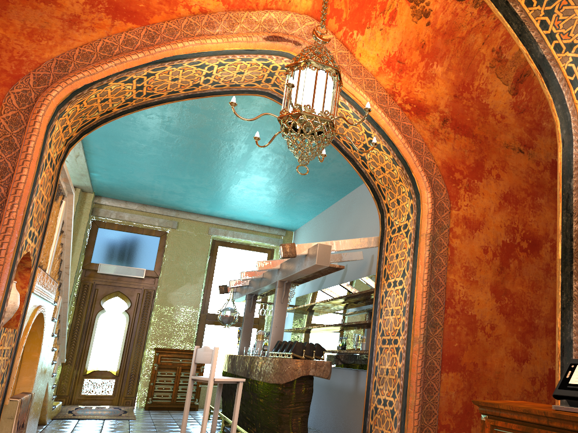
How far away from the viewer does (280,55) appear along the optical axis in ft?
18.3

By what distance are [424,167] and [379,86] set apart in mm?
1042

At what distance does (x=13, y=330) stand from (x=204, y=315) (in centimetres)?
753

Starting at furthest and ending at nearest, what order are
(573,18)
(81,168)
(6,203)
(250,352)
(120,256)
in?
(120,256)
(81,168)
(250,352)
(6,203)
(573,18)

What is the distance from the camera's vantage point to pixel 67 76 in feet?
15.4

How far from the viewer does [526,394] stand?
5.31 meters

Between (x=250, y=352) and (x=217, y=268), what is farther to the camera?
(x=217, y=268)

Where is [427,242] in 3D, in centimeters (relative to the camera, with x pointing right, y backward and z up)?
(151, -530, -28)

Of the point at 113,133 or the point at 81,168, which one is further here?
the point at 81,168

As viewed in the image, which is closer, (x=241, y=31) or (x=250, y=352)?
(x=241, y=31)

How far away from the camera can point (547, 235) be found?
19.4 ft

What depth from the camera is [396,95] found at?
225 inches

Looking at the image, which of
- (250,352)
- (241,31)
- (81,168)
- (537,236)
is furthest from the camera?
(81,168)

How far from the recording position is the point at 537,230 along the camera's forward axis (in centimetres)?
589

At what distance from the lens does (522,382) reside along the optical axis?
533cm

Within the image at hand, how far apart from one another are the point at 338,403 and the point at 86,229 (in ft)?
22.4

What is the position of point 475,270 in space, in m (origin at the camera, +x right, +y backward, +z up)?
(2.16, -5.49, -0.62)

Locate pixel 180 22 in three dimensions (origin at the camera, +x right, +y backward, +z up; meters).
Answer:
(-0.99, -5.14, 1.79)

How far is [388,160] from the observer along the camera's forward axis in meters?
5.90

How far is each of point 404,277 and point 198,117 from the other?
383 cm

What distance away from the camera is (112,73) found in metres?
4.89

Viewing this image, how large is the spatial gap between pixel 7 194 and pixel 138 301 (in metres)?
8.12

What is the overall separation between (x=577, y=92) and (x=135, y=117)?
6.19 m
